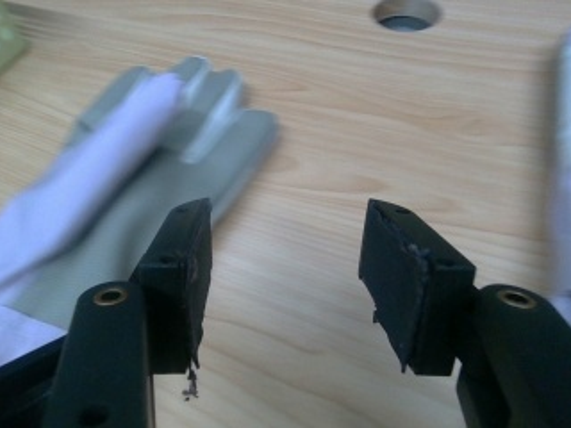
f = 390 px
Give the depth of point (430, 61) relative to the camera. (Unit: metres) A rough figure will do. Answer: 0.27 m
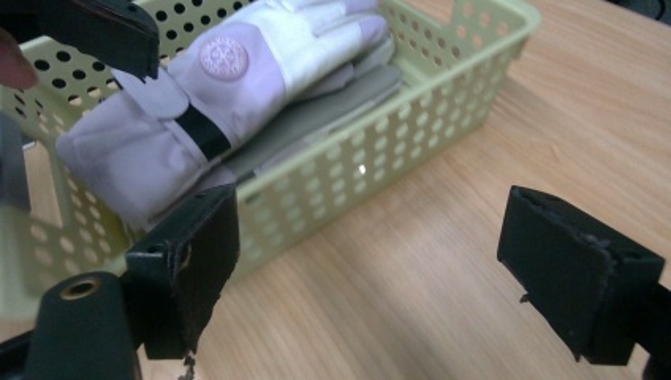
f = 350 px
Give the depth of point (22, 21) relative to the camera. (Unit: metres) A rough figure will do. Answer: 0.11 m
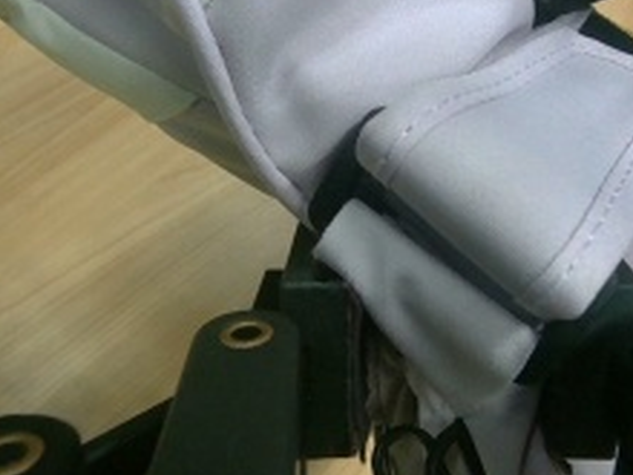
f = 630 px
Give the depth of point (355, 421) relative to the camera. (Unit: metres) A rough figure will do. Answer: 0.09 m
